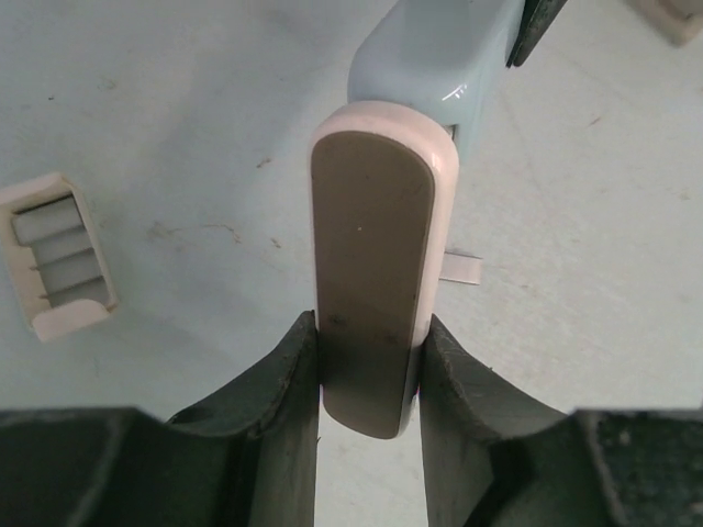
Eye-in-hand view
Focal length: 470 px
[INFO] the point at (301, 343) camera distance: 11.3 cm
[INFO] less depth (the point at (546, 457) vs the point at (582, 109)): the point at (546, 457)
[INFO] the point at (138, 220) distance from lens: 21.4 cm
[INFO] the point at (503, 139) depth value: 22.5 cm
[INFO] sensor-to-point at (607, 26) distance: 23.2 cm
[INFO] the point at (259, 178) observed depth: 21.8 cm
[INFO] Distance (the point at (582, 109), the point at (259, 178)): 16.2 cm
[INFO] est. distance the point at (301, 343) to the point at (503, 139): 16.1 cm
